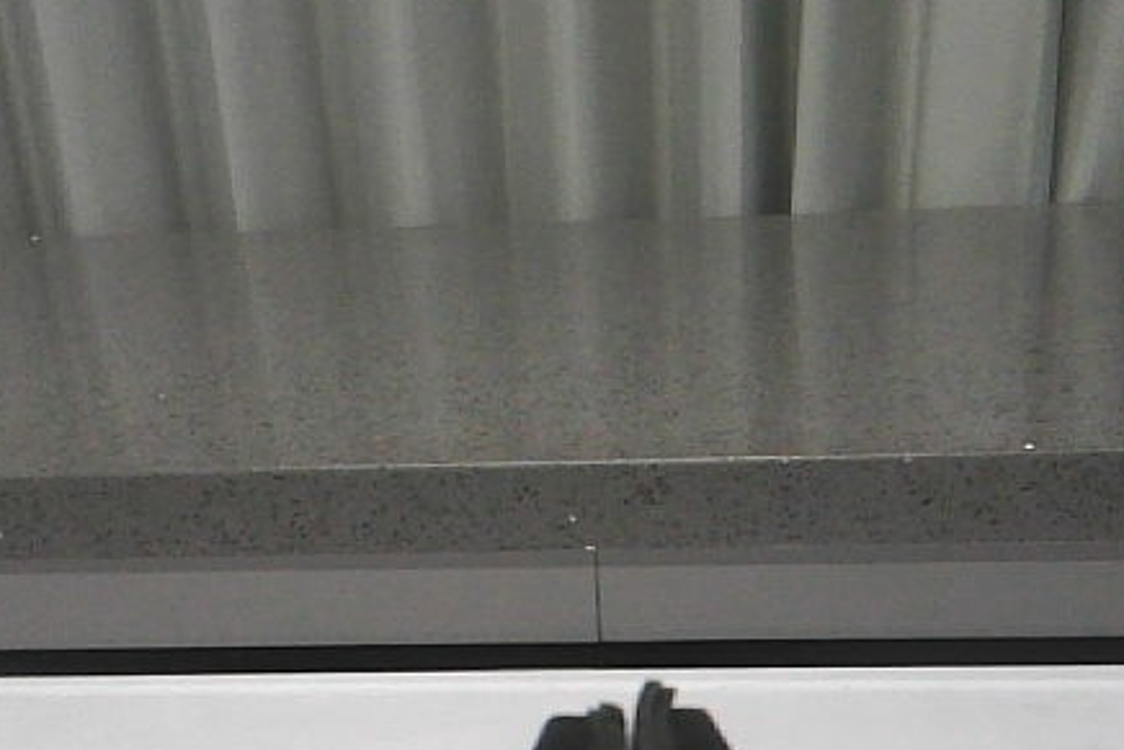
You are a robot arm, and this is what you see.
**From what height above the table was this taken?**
10.6 inches

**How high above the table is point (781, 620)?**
0.7 inches

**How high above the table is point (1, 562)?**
2.2 inches

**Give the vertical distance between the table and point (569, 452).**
3.8 inches

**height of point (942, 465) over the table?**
3.6 inches

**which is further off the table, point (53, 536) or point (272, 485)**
point (272, 485)

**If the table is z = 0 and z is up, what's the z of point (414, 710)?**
0.0 inches

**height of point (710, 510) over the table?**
2.9 inches

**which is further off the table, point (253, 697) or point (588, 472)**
point (588, 472)

